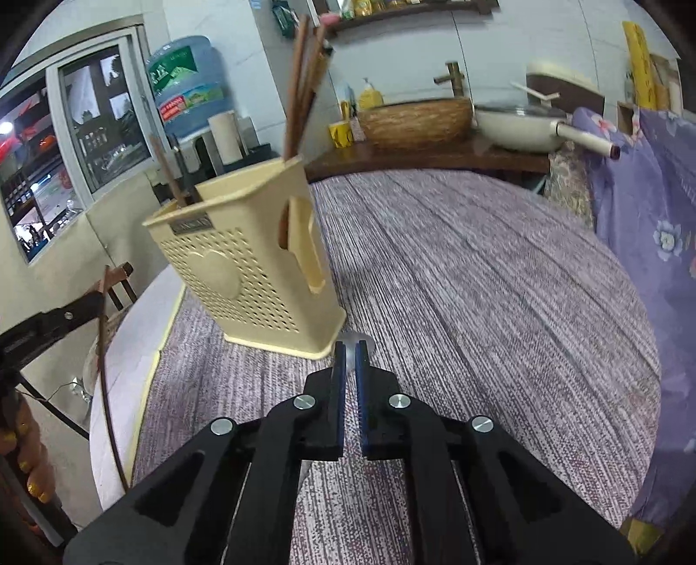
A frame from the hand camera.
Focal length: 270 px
the purple tablecloth at pixel <479, 283> further than 40 cm from cam
Answer:
Nope.
Find the depth of pixel <253, 133>. (in cm) Just the number.
Answer:
84
Compute the depth difference, pixel <159, 182> minus pixel <490, 124>. (in cm) Just the number.
Answer:
28
Please identify which of pixel <216, 356> and pixel <140, 204> is nearest the camera.
Answer:
pixel <216, 356>
How far away does pixel <490, 78> sit from the point where this was shot? (in cm) Just the number.
Answer:
70
